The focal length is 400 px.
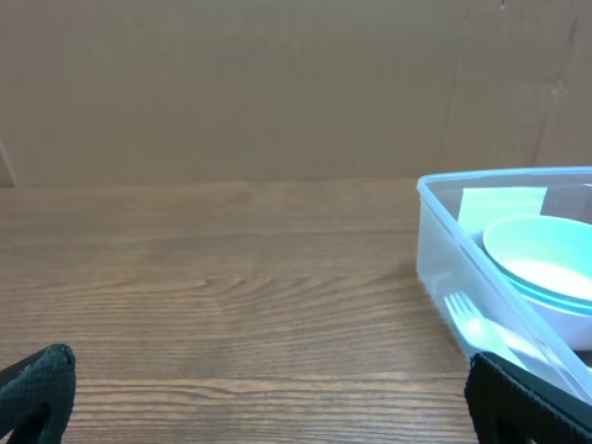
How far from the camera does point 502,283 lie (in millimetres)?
241

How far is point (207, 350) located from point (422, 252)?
209 millimetres

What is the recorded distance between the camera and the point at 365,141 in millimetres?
589

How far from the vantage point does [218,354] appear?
31.6cm

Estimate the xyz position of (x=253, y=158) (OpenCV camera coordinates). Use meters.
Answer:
(-0.064, -0.094, 0.593)

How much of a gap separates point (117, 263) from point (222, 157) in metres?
0.232

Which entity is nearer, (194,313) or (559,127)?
(194,313)

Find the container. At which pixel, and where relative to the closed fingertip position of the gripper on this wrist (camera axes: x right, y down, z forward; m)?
[435,247], offset (0.122, -0.013, 0.244)

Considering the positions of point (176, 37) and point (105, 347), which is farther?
point (176, 37)

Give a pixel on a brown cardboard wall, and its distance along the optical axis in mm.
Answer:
(247, 85), 539 mm

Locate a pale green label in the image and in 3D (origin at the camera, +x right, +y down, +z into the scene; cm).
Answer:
[501,202], at (19.2, -1.8, 38.6)

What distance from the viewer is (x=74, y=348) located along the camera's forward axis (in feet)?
1.046

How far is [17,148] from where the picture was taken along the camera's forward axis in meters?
0.566

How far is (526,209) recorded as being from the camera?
1.284ft

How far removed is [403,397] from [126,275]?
288 mm

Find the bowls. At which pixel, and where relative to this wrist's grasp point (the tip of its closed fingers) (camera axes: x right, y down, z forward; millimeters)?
(575,271), offset (254, 10, 271)

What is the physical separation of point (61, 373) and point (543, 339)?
0.704 feet

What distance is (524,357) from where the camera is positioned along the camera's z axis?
0.228 m

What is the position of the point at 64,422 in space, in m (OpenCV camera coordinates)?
(-0.053, 0.046, 0.089)

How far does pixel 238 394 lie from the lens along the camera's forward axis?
28.5 cm

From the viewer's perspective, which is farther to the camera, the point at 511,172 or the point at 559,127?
the point at 559,127

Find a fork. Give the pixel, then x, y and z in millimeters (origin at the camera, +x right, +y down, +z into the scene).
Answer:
(470,317), at (126, 69, 296)
